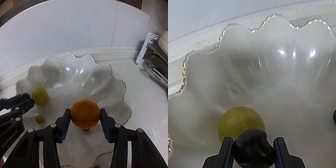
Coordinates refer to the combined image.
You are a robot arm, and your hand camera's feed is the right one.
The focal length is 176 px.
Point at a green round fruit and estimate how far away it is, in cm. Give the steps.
Position in the image: (241, 122)
Edges: (217, 128), (259, 115)
Size in pixels = √((259 - 217)² + (128 - 115)²) = 44 px
Real size ≈ 4.3 cm
Depth = focal length · real size / size in pixels = 176 · 4.3 / 44 = 17.2 cm
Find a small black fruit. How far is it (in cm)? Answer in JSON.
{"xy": [254, 153], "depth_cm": 10.3}
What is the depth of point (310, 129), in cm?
20.0
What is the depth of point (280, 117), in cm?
20.8
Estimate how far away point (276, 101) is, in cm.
21.8
